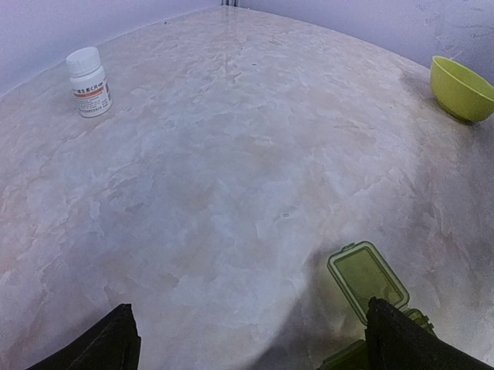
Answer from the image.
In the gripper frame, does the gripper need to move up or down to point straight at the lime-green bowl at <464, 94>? up
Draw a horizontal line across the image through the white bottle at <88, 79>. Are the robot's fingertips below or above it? below
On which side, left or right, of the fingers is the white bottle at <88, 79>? left
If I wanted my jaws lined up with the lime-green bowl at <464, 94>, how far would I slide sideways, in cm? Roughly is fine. 25 centimeters to the right
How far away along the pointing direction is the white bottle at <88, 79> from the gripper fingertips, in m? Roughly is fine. 0.15 meters
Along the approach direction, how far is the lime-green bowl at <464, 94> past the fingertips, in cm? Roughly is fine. 19 centimeters
